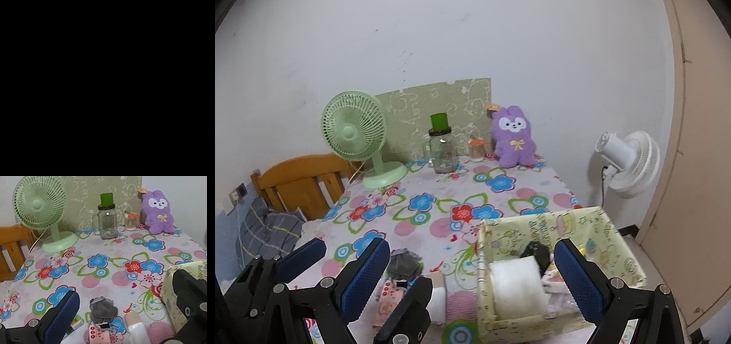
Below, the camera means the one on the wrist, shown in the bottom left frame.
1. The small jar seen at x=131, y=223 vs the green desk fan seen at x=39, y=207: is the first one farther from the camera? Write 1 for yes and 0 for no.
1
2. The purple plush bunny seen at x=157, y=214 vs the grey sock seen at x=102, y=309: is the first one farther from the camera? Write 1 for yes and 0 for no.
1
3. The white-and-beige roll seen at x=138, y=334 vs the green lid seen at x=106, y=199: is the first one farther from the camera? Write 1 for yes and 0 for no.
0
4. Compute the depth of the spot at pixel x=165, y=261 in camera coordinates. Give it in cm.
About 44 centimeters
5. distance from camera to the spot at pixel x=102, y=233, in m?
About 0.61 meters
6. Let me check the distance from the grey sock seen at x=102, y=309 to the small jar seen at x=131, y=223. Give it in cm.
About 47 centimeters
